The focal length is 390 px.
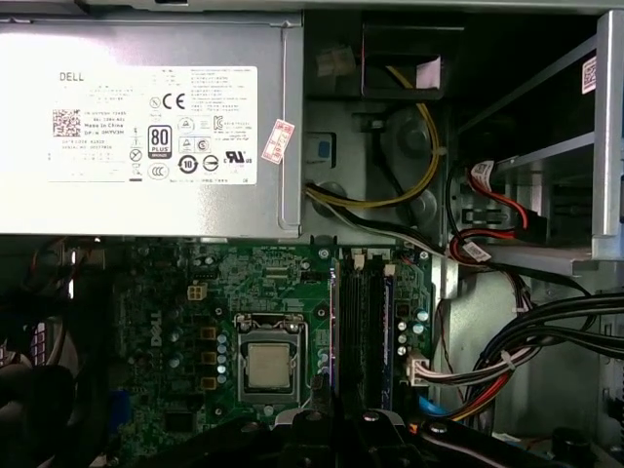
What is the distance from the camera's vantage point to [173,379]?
0.932ft

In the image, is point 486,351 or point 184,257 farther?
point 184,257

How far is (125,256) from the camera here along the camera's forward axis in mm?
281

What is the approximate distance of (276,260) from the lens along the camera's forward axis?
28.2cm

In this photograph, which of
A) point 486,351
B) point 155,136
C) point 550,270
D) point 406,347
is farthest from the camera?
point 406,347

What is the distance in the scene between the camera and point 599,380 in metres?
0.303

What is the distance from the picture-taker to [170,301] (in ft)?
0.927

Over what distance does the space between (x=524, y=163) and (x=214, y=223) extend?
157mm

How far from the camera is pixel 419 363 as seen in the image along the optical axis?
0.260 m

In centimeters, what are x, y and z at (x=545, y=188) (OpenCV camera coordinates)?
(17.4, -3.7, 28.5)

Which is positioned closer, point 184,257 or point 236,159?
point 236,159

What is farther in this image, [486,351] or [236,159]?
[486,351]

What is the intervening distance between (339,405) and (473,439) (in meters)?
0.048

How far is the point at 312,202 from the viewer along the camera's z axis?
0.956ft

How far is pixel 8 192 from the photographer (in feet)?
0.456

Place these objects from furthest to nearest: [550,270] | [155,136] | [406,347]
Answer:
[406,347]
[550,270]
[155,136]

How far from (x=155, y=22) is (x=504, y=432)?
35.2 centimetres

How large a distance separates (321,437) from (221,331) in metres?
0.198

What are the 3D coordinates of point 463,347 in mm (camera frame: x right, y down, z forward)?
(118, 85, 299)

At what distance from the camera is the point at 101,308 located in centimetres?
22.9

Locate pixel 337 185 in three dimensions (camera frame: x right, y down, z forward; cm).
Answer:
(1.9, -4.0, 29.1)

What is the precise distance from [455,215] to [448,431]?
0.207m

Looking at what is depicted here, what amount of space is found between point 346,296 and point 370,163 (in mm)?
101
